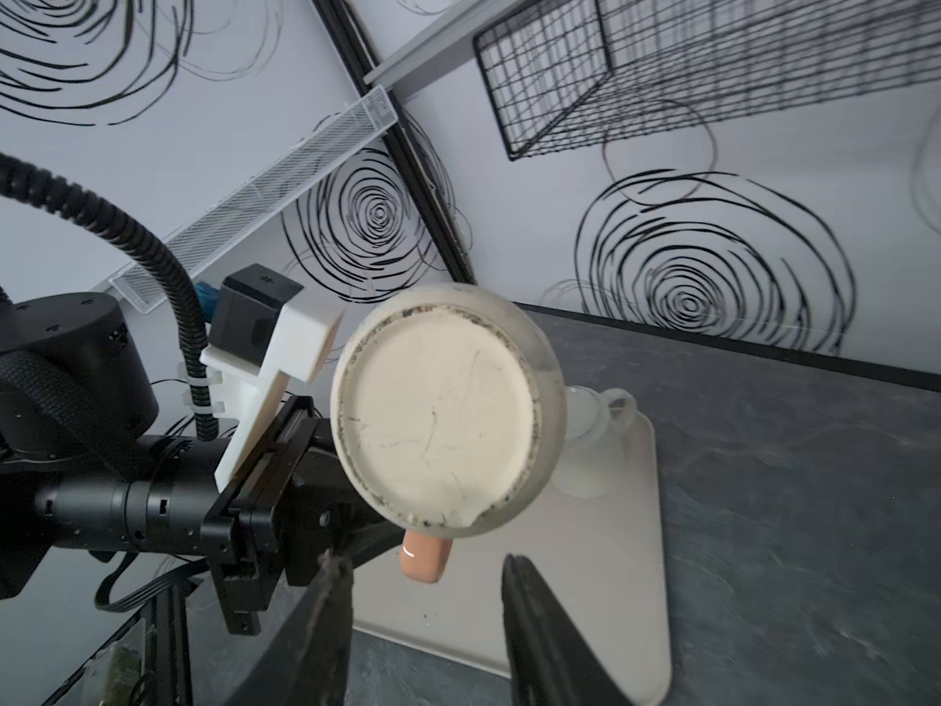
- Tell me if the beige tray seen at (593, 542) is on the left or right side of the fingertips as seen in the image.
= right
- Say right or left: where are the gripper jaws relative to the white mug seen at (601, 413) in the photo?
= left
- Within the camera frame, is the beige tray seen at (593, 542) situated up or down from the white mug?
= down
